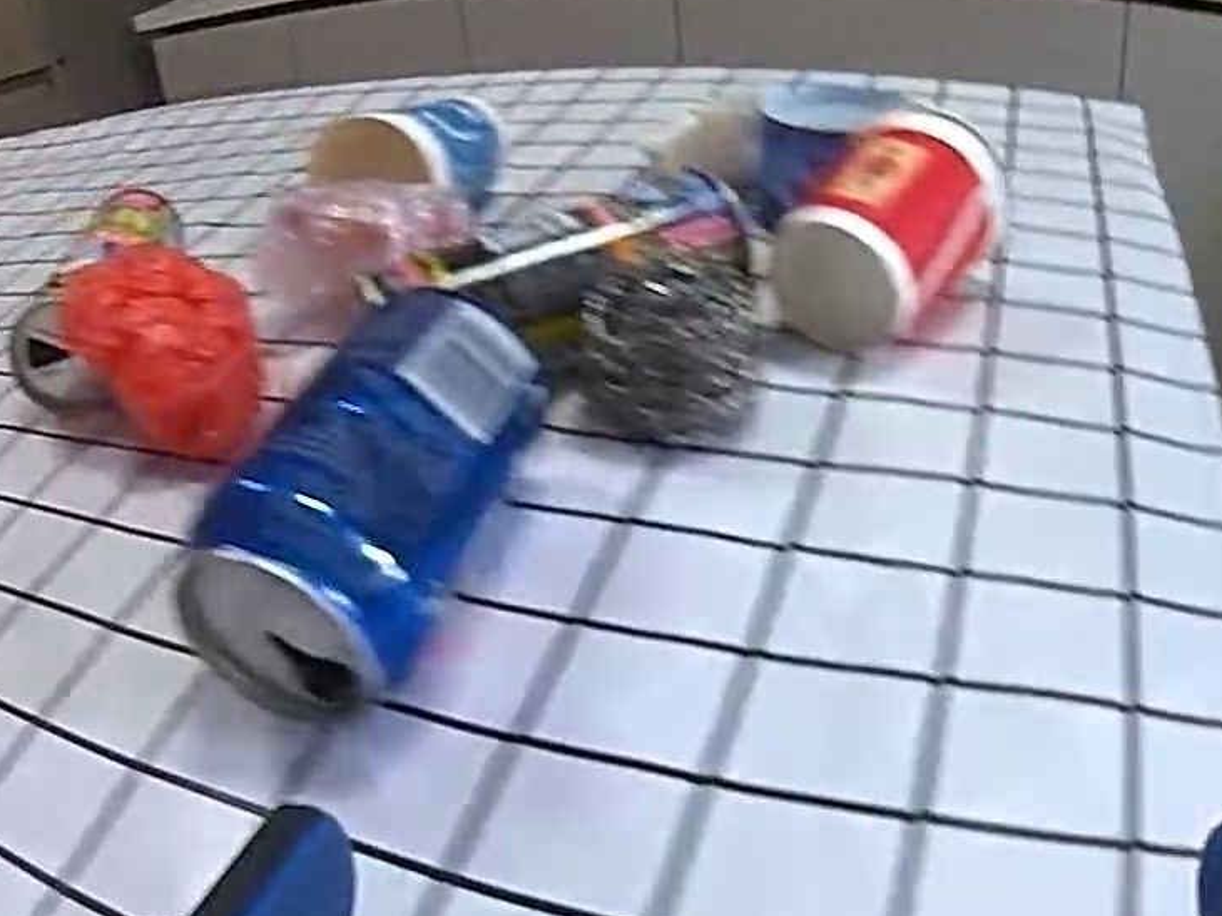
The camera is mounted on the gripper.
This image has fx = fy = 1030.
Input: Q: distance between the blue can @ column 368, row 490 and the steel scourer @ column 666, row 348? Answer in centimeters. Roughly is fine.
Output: 11 cm
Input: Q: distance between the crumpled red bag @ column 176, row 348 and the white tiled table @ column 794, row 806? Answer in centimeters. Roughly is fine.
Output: 25 cm
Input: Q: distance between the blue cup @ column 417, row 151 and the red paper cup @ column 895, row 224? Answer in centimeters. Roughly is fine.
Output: 21 cm
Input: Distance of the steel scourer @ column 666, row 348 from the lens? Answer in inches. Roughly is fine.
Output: 11 in
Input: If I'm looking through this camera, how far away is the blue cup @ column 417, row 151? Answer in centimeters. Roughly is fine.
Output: 40 cm
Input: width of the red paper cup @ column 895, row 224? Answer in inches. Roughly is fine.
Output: 2 in
